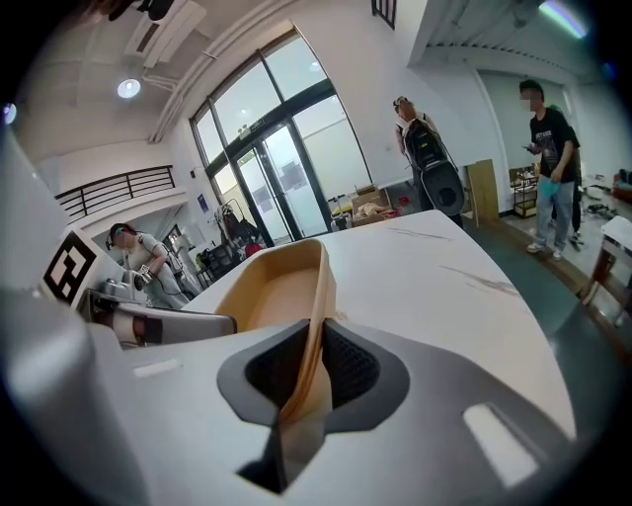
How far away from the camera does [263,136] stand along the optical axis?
7.811ft

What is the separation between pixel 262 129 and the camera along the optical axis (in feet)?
7.58

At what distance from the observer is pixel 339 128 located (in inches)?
79.95

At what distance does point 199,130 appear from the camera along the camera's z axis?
2712 millimetres

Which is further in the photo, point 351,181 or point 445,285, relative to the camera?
point 351,181

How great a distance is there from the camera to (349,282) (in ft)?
0.70

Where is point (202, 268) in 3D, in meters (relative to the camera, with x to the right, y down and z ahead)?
(-2.800, 0.470, 3.185)

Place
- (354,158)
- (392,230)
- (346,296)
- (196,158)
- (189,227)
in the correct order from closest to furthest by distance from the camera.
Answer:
(346,296), (392,230), (354,158), (196,158), (189,227)

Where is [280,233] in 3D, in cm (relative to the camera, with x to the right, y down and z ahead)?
(-76.6, -34.7, 323.4)

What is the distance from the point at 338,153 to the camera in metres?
2.21

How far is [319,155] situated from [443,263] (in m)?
2.72

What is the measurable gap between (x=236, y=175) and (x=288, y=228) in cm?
167.5

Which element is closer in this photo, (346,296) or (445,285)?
(445,285)

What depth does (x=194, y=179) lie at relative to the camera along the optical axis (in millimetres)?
2965

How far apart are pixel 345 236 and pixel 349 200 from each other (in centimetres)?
204.8

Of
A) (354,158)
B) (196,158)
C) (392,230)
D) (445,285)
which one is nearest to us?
(445,285)

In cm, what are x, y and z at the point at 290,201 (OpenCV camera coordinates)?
(-48.9, -95.2, 284.1)

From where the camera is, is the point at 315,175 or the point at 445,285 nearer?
the point at 445,285

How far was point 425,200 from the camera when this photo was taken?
121.4 centimetres

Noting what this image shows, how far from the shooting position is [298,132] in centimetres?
223.0

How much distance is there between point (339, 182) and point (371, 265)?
2502 mm

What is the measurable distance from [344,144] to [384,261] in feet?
8.50

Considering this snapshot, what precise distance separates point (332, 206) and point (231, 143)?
2.60 m
